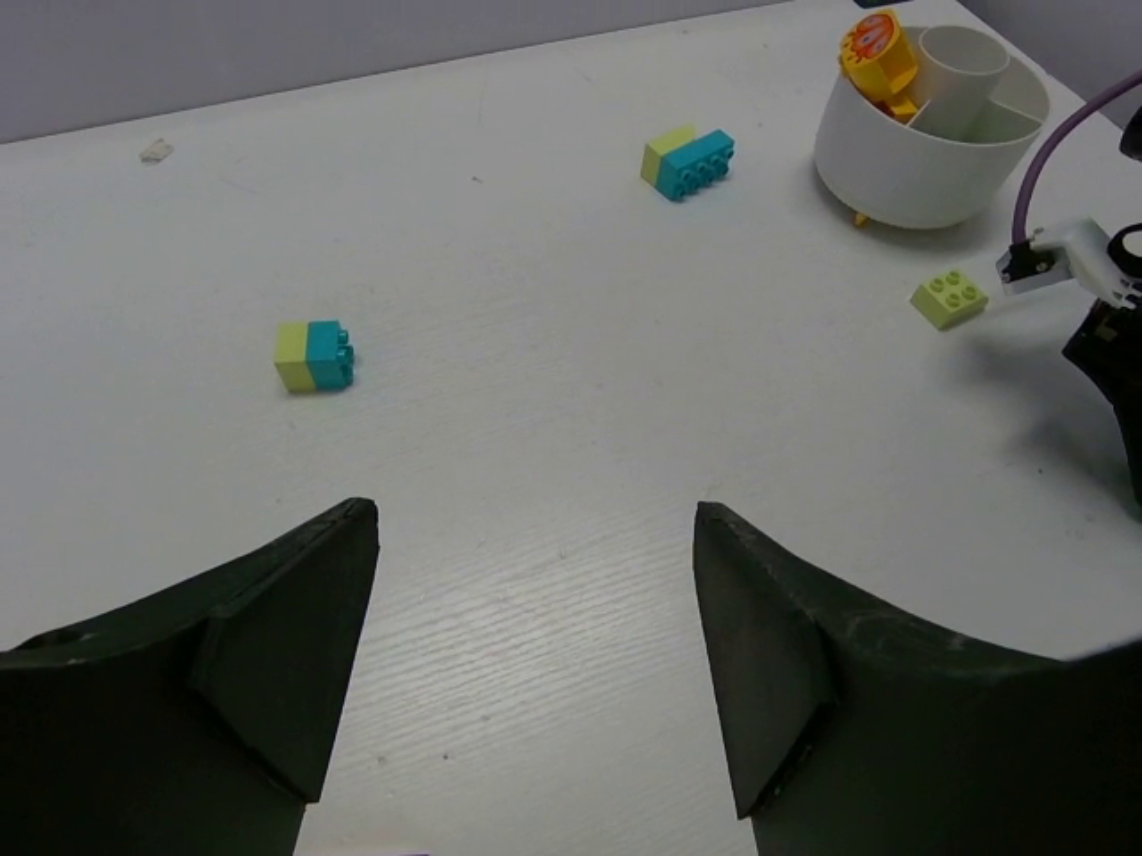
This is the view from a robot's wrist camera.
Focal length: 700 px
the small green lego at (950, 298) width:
4.0cm
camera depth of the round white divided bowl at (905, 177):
50.1cm
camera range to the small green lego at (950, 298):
49.4cm
